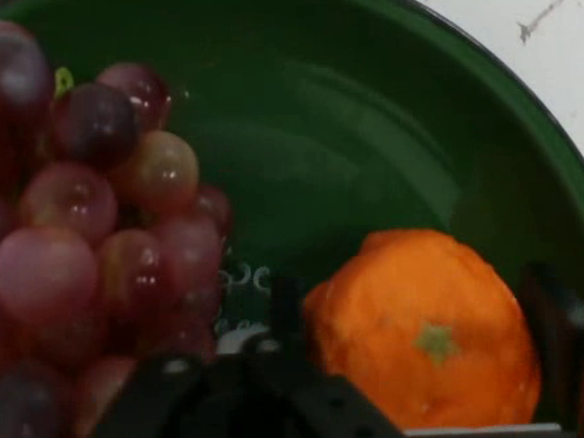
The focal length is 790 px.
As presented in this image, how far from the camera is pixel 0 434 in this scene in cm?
15.8

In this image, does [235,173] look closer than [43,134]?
No

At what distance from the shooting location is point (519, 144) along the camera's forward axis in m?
0.21

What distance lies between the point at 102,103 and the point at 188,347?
60mm

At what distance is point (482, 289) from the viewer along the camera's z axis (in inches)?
7.11

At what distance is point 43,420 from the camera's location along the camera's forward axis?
159mm

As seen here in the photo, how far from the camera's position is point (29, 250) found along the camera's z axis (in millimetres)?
157

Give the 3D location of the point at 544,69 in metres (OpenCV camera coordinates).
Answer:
(0.075, -0.044, 0.237)

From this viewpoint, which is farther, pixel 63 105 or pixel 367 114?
pixel 367 114

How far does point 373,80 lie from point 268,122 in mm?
32

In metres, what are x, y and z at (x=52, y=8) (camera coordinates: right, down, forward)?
(-0.063, -0.055, 0.208)

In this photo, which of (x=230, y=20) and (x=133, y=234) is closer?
(x=133, y=234)

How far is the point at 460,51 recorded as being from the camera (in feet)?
0.68

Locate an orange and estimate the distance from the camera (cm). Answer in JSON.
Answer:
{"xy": [423, 332], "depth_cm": 17.6}

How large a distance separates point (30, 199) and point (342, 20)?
9.6 centimetres

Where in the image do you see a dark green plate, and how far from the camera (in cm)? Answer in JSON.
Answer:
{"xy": [389, 96], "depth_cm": 22.2}

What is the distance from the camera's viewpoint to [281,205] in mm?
228

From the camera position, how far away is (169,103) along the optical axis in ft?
0.68

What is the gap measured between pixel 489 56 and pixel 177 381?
0.407 feet
